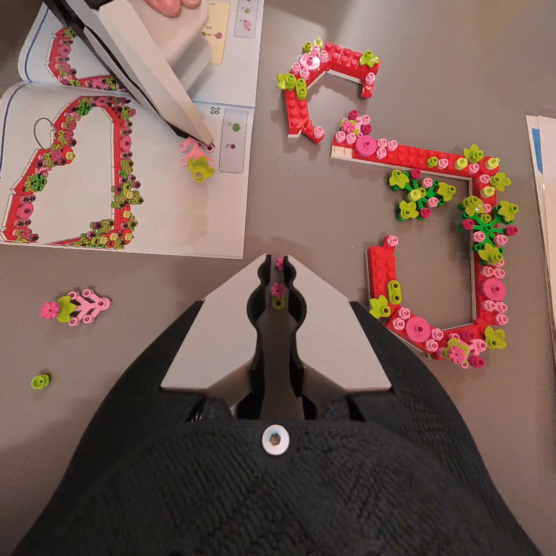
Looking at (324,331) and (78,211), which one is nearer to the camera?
(324,331)

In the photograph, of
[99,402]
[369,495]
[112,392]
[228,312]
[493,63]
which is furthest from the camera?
[493,63]

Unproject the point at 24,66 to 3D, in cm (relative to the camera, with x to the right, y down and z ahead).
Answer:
(-18.5, -15.4, 17.0)

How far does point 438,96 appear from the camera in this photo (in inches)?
7.97

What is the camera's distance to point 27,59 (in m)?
0.17

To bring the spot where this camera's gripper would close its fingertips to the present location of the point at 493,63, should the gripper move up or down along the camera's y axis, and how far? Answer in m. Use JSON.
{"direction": "up", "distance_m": 0.184}

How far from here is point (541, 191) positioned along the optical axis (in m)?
0.19

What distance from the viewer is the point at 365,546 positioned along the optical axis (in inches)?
1.47

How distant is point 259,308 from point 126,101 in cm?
18.9

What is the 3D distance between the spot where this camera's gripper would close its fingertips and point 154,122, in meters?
0.14

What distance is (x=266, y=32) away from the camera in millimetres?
200

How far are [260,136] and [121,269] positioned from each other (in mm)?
140

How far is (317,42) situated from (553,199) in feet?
0.76

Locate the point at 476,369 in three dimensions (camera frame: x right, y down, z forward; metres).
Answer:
(0.135, 0.063, 0.159)

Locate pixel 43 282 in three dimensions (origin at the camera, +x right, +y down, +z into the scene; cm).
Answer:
(-14.8, 0.3, 14.7)

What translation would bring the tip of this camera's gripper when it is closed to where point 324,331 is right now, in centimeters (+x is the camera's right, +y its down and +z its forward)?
(1.7, 3.2, -7.2)

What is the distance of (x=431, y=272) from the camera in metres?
0.17

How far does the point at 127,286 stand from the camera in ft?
0.49

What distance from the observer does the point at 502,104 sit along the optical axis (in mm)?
206

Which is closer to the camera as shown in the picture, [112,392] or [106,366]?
[112,392]

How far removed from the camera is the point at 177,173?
167 millimetres

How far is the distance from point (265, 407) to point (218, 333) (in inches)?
3.46

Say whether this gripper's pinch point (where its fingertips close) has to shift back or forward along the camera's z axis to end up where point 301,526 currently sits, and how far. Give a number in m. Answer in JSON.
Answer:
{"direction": "back", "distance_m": 0.114}

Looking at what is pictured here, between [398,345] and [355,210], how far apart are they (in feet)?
0.41

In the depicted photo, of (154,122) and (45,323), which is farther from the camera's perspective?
(154,122)

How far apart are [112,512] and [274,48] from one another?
284mm

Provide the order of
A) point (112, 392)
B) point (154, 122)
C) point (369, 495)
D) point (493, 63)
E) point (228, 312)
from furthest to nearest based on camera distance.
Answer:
1. point (493, 63)
2. point (154, 122)
3. point (228, 312)
4. point (112, 392)
5. point (369, 495)
